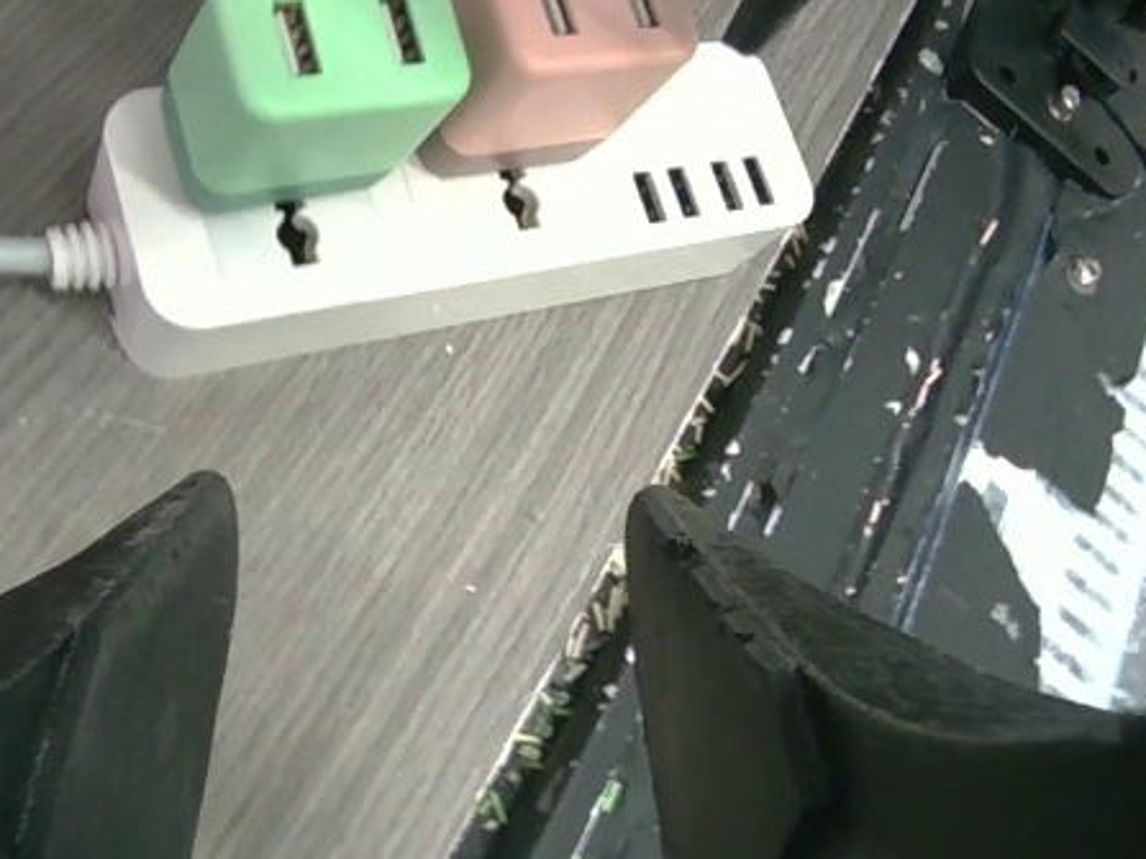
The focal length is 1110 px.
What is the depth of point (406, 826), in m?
0.216
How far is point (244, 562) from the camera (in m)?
0.219
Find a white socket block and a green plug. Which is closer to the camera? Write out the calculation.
White socket block: pixel (660, 211), depth ≈ 24.4 cm
Green plug: pixel (321, 60), depth ≈ 16.9 cm
Comparison: 16.9 < 24.4
Closer: green plug
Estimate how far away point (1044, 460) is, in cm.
30.1
